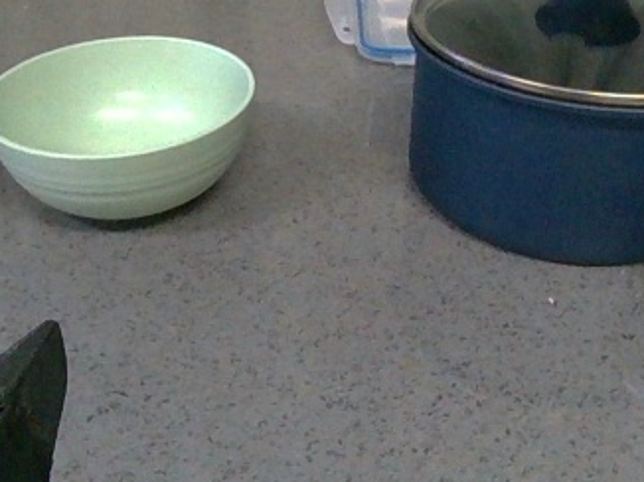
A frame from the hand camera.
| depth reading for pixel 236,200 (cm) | 40.6 |
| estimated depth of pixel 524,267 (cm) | 36.5 |
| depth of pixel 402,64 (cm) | 54.3 |
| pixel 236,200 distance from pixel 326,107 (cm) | 11.8 |
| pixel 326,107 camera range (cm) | 49.4 |
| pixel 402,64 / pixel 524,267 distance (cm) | 22.7 |
